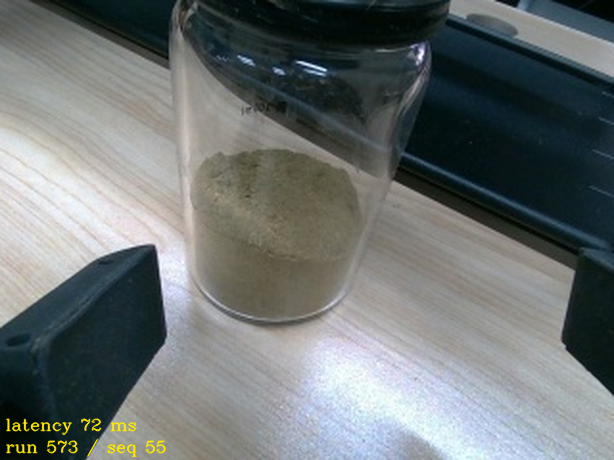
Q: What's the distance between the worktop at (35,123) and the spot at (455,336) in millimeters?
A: The estimated distance from the spot at (455,336) to the worktop at (35,123) is 125 millimetres.
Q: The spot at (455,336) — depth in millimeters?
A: The z-distance from the camera to the spot at (455,336) is 89 millimetres.
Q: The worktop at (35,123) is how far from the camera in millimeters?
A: In camera coordinates, the worktop at (35,123) has a depth of 120 millimetres.
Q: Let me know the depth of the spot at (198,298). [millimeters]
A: The z-distance from the camera to the spot at (198,298) is 88 millimetres.
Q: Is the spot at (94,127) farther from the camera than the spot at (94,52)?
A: No.
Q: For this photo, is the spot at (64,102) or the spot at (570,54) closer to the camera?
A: Looking at the spot at (64,102) and the spot at (570,54), what sits nearer the lens is the spot at (64,102).
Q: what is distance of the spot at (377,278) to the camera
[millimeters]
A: From the lens, the spot at (377,278) is about 97 millimetres away.
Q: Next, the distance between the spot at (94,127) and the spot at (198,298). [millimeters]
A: The vector from the spot at (94,127) to the spot at (198,298) has a length of 67 millimetres.
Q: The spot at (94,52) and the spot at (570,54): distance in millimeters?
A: The 3D distance between the spot at (94,52) and the spot at (570,54) comes to 250 millimetres.
